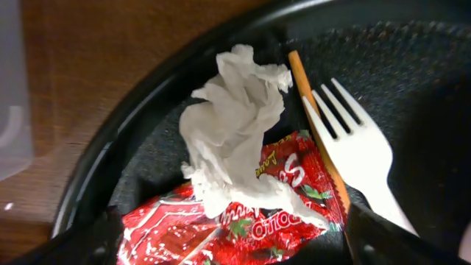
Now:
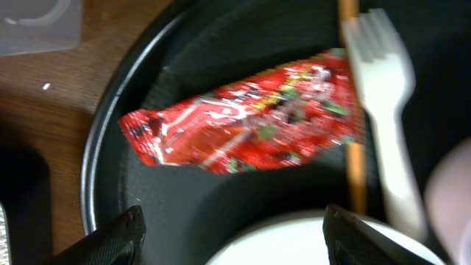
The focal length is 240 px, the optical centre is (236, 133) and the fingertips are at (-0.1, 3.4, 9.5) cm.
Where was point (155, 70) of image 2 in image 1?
[112, 176]
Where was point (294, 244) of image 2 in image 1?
out of view
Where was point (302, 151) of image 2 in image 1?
[284, 244]
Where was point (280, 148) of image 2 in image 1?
[258, 244]
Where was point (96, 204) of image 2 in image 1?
out of view
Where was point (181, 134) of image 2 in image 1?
[147, 236]
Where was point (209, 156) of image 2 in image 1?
[181, 258]
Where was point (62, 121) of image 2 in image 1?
[29, 238]
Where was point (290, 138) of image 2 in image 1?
[267, 231]
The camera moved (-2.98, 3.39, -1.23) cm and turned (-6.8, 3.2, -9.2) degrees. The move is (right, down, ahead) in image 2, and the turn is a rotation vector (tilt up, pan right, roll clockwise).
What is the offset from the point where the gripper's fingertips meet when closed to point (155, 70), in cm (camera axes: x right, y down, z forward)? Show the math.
In image 1: (112, 176)
Lens distortion: small
With the camera's turn undone = (112, 176) rotated by (6.8, -3.2, 9.2) degrees = (93, 126)
Parallax in x = 93 - 155 = -62 px
Pixels from centre = 93 - 236 = -143 px
Depth = (focal length * move right - pixels from centre * move ahead) / parallax = (240 * (-2.98) - (-143) * (-1.23)) / (-62) = (-715.2 - 175.89) / (-62) = -891.09 / (-62) = 14.4 cm
Right of the camera = (x - centre x) * depth / focal length = (155 - 236) * 14.4 / 240 = -4.9 cm
Down from the camera = (y - centre y) * depth / focal length = (70 - 133) * 14.4 / 240 = -3.8 cm
From the fingertips = (right, down, depth) - fingertips = (-4.9, -3.8, 14.4) - (-0.1, 3.4, 9.5) = (-4.8, -7.2, 4.9) cm
Is that point where the fingertips would close? no
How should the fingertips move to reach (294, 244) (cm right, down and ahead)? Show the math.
In image 1: out of view, so can't triangulate
Depth: about 16.4 cm
Right of the camera = (x - centre x) * depth / focal length = (294 - 236) * 16.4 / 240 = 4.0 cm
Down from the camera = (y - centre y) * depth / focal length = (244 - 133) * 16.4 / 240 = 7.6 cm
From the fingertips = (right, down, depth) - fingertips = (4.0, 7.6, 16.4) - (-0.1, 3.4, 9.5) = (4.1, 4.2, 6.9) cm
Is that point where the fingertips would close? no
